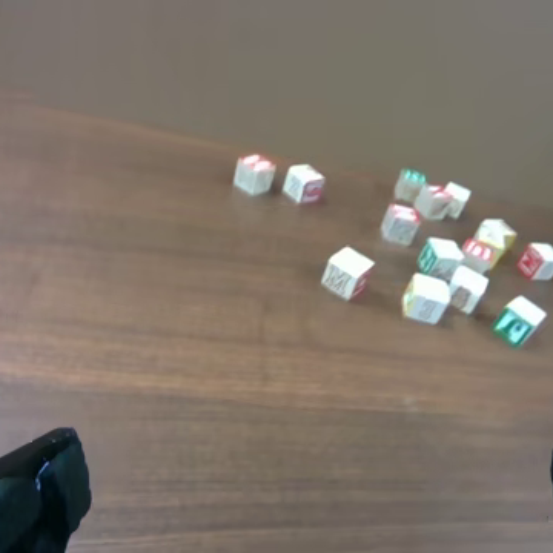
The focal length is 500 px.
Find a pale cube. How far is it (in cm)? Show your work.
Pixel: (254, 169)
Endpoints: (249, 194), (259, 155)
Apparent size = sqrt((259 - 249)**2 + (194 - 155)**2) = 40 px
True size ~ 4.1 cm
Depth = focal length * true size / apparent size = 500 * 4.1 / 40 = 51.2 cm
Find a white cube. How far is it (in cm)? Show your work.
Pixel: (427, 291)
Endpoints: (420, 319), (432, 276)
Apparent size = sqrt((432 - 420)**2 + (319 - 276)**2) = 45 px
True size ~ 3.9 cm
Depth = focal length * true size / apparent size = 500 * 3.9 / 45 = 43.3 cm
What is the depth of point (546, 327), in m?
0.483
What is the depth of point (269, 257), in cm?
44.0
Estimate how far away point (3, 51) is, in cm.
51.5
